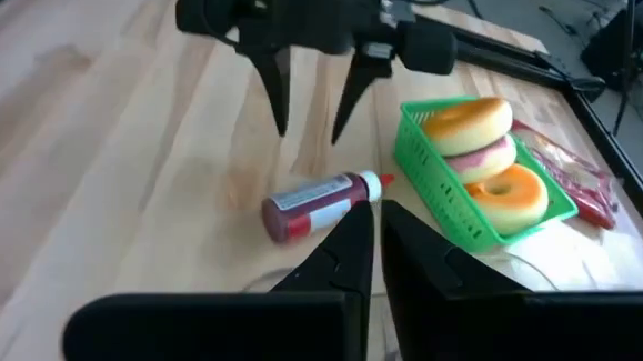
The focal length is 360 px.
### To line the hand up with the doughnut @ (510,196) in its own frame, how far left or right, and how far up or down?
Right: 5.0 in and down: 3.3 in.

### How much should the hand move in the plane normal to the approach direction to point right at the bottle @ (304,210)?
Left: 1.7 in and down: 2.7 in.

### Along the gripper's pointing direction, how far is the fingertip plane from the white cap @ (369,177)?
About 7.0 in.

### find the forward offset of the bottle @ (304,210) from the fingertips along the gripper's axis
About 5.2 in.

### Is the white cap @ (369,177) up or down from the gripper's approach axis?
Down.

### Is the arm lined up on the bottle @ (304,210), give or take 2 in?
Nope.

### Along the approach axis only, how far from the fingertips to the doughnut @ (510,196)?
About 7.2 in.

